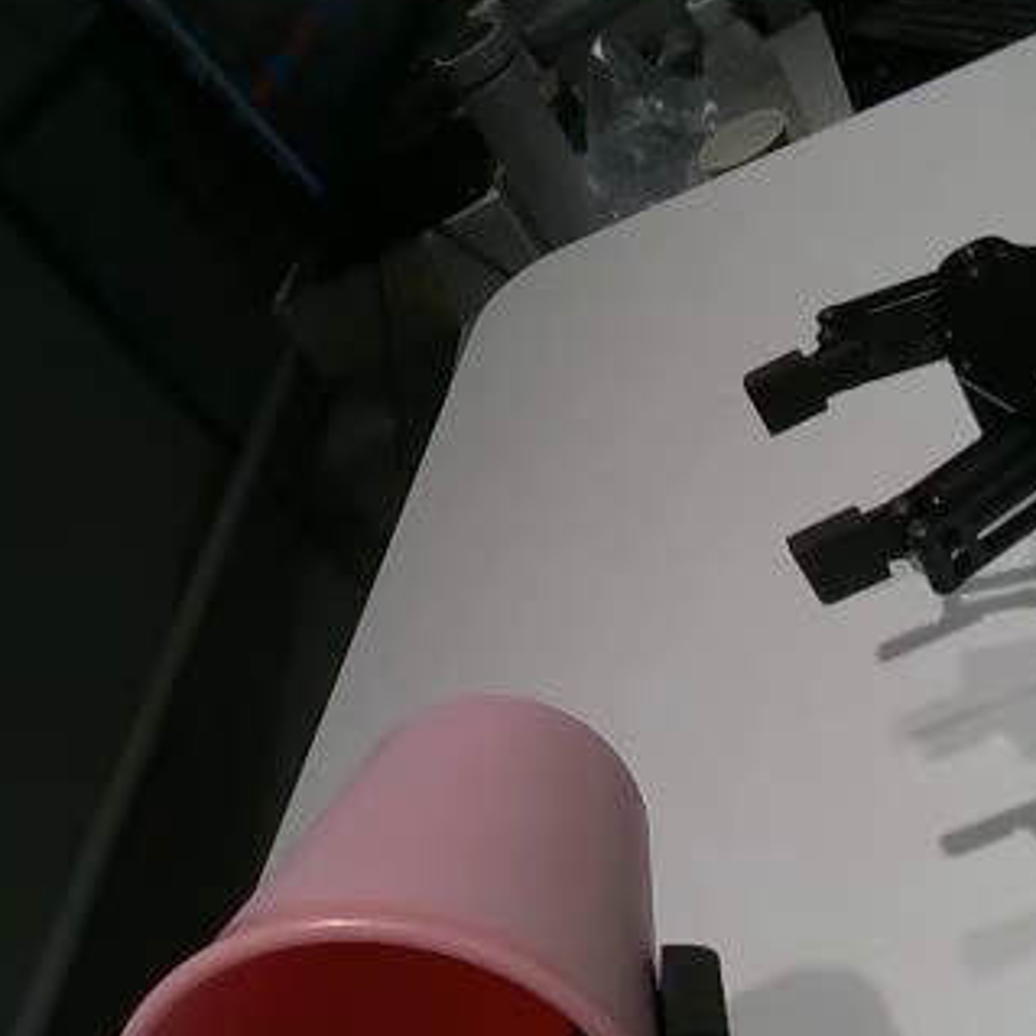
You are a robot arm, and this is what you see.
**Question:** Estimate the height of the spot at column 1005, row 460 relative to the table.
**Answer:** About 12 cm

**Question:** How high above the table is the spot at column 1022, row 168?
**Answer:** About 0 cm

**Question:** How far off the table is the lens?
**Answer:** About 30 cm

